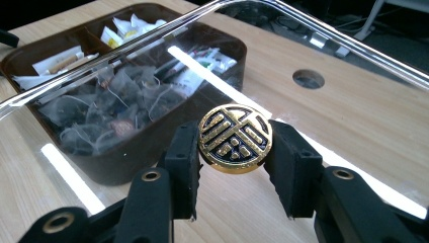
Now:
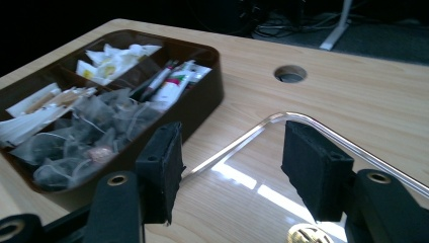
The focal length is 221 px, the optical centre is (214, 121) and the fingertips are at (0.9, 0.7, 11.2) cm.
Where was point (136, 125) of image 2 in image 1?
[157, 104]
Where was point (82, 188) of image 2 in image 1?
[104, 157]
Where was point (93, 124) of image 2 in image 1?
[118, 97]
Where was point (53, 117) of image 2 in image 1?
[78, 82]
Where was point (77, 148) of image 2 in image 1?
[100, 117]
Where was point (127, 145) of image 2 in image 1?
[149, 125]
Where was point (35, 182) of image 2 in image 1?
[62, 143]
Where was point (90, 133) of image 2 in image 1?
[114, 104]
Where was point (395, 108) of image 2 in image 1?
[400, 133]
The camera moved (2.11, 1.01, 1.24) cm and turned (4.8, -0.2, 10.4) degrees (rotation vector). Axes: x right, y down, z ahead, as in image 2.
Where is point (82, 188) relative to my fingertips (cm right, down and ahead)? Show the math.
Match in image 1: (104, 157)
Lens distortion: small
With the camera's turn undone = (104, 157) rotated by (-4.8, 0.2, -10.4) degrees = (113, 196)
Parallax in x = 113 − 82 = 31 px
Pixels from centre = 113 − 214 = -101 px
Depth = (focal length × move right − pixels from centre × move ahead) ÷ parallax = (221 × 2.11 − (-101) × 1.24) ÷ 31 = (466.31 − (-125.24)) ÷ 31 = 591.55 ÷ 31 = 19.1 cm
Right of the camera = (x − centre x) × depth ÷ focal length = (82 − 214) × 19.1 ÷ 221 = -11.4 cm
Down from the camera = (y − centre y) × depth ÷ focal length = (188 − 121) × 19.1 ÷ 221 = 5.8 cm
From the fingertips = (right, down, depth) − fingertips = (-11.4, 5.8, 19.1) − (0.9, 0.7, 11.2) = (-12.3, 5.1, 7.9) cm
Between the fingers? no
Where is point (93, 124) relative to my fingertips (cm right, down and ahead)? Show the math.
Match in image 1: (118, 97)
Lens distortion: small
With the camera's turn undone = (118, 97) rotated by (-4.8, 0.2, -10.4) degrees = (118, 133)
Parallax in x = 118 − 93 = 25 px
Pixels from centre = 118 − 214 = -96 px
Depth = (focal length × move right − pixels from centre × move ahead) ÷ parallax = (221 × 2.11 − (-96) × 1.24) ÷ 25 = (466.31 − (-119.04)) ÷ 25 = 585.35 ÷ 25 = 23.4 cm
Right of the camera = (x − centre x) × depth ÷ focal length = (93 − 214) × 23.4 ÷ 221 = -12.8 cm
Down from the camera = (y − centre y) × depth ÷ focal length = (124 − 121) × 23.4 ÷ 221 = 0.3 cm
From the fingertips = (right, down, depth) − fingertips = (-12.8, 0.3, 23.4) − (0.9, 0.7, 11.2) = (-13.7, -0.4, 12.2) cm
Between the fingers? no
